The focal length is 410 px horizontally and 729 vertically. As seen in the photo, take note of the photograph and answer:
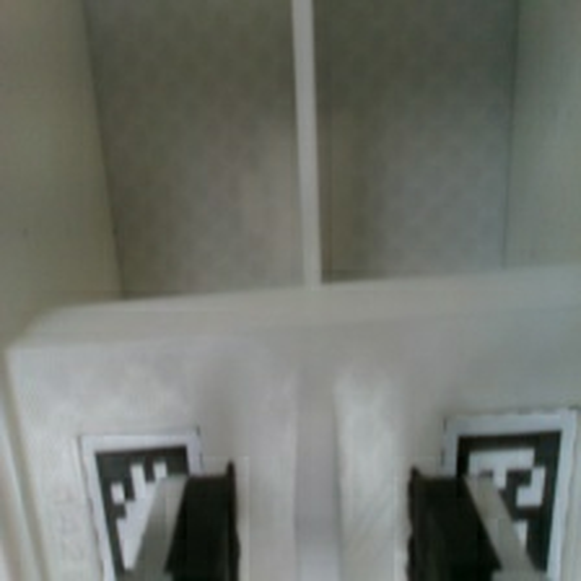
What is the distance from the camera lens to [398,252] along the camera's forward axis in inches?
5.15

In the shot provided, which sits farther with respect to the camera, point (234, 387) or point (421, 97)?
point (421, 97)

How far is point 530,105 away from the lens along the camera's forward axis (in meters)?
0.115

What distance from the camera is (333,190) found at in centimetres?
12.7

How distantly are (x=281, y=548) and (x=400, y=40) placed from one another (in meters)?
0.084

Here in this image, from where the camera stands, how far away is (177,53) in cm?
12.0

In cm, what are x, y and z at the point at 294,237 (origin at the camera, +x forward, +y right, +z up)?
(13.1, 0.0, 0.9)

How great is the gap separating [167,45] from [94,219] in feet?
0.117

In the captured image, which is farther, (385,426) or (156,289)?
(156,289)

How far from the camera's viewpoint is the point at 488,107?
0.121 meters

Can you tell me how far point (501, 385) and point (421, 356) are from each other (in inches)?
0.64

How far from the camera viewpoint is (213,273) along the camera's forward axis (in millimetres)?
134

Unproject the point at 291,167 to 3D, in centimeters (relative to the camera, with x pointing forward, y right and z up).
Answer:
(12.6, -0.1, 2.1)

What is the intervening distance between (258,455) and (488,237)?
8.9 centimetres

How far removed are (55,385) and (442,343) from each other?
0.074m

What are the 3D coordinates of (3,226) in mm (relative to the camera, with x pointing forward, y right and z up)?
(88, -62, 7)

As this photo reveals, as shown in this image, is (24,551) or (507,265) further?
(507,265)

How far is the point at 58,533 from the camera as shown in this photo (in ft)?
0.288

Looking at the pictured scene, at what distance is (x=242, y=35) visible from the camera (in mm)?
119

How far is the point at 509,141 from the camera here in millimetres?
123
